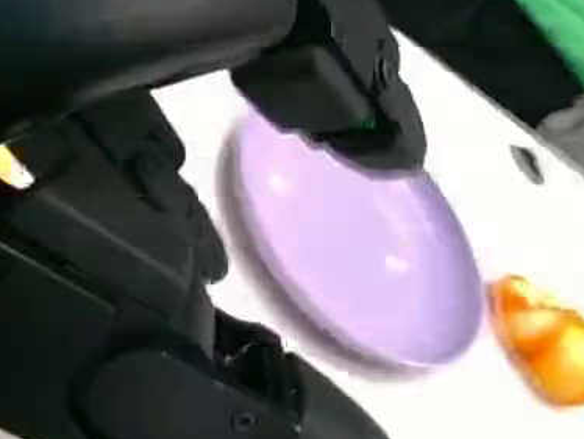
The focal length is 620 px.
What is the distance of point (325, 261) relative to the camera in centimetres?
34.6

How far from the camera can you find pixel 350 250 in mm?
368

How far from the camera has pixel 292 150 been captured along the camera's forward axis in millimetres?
384

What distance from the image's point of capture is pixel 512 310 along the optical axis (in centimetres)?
43.5

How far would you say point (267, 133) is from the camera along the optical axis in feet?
1.229

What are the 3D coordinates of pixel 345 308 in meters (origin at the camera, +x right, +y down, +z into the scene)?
(0.029, 0.048, 0.332)

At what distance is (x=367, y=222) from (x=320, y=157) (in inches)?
2.07

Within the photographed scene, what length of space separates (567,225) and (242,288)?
48.9 cm

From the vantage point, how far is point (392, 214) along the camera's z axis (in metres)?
0.422

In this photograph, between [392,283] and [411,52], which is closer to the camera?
[392,283]

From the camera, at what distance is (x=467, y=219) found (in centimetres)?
50.2

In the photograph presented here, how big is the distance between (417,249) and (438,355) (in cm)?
9.3

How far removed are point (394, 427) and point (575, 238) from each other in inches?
17.19

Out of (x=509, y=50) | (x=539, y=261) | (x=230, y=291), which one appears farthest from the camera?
(x=509, y=50)

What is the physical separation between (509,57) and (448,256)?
587mm

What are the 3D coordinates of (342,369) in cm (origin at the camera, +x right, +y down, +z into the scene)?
(2.5, 7.5, 30.9)

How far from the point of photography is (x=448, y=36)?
0.868 meters

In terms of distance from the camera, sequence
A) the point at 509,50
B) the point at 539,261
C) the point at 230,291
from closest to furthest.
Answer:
the point at 230,291, the point at 539,261, the point at 509,50

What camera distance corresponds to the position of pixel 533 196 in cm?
64.0

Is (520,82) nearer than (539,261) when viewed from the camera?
No

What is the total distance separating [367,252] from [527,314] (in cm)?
13.7

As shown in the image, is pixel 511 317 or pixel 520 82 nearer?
pixel 511 317

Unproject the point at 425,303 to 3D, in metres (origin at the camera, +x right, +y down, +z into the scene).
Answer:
(0.083, 0.052, 0.382)
